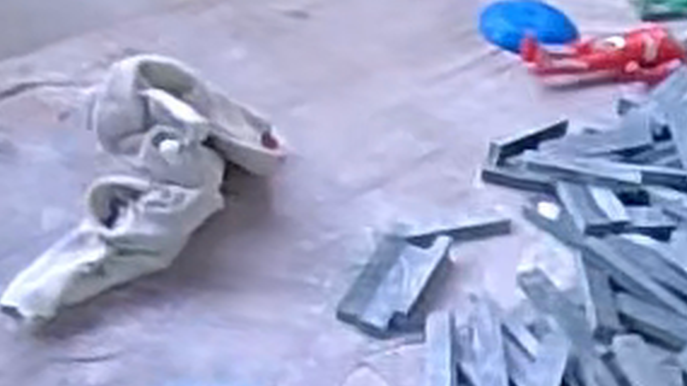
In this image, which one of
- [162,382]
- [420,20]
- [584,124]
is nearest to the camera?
[162,382]

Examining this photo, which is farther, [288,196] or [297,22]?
[297,22]

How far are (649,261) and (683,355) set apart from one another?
6.5 cm

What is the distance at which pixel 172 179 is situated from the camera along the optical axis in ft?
2.129

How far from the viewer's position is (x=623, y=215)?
2.349ft

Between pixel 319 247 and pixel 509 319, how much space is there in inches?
4.31

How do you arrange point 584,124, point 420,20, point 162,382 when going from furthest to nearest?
point 420,20 → point 584,124 → point 162,382

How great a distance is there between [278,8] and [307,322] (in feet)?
0.891

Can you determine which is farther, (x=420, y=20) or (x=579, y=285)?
(x=420, y=20)

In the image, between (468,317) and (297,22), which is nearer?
(468,317)

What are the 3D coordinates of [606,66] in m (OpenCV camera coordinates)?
(0.161, -0.078, 0.827)

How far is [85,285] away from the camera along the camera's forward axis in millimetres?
650

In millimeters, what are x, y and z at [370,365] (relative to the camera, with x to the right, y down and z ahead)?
(12, 81, 639)

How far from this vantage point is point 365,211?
726mm

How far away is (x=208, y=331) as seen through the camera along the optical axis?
646mm

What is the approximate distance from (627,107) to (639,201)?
80 mm

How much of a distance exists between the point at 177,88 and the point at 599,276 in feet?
0.752

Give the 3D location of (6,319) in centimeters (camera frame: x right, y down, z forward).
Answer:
(-15.3, 5.8, 63.6)

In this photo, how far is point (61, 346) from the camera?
630 millimetres

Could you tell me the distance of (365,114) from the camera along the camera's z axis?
0.803m

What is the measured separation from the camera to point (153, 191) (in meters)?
0.647

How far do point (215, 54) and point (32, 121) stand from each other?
121 millimetres

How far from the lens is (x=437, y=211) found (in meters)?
0.734
